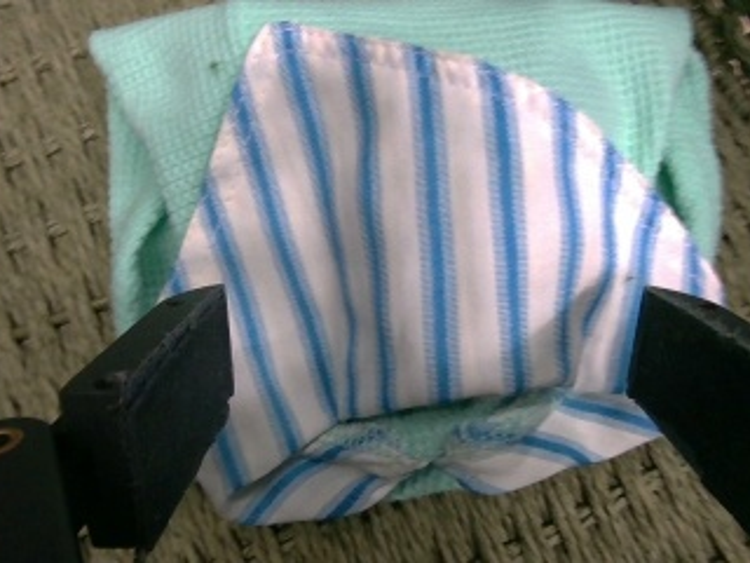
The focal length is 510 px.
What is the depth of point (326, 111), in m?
0.093
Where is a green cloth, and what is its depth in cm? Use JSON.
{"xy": [605, 52], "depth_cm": 10.3}
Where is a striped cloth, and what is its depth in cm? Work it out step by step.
Position in the image: (432, 235)
Edge pixels: (187, 231), (624, 381)
Apparent size = sqrt((624 - 187)**2 + (381 - 231)**2) = 462 px
Actual size ~ 8.7 cm
Depth = focal length * actual size / apparent size = 510 * 8.7 / 462 = 9.6 cm
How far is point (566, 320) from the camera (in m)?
0.094
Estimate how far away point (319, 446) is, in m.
0.098
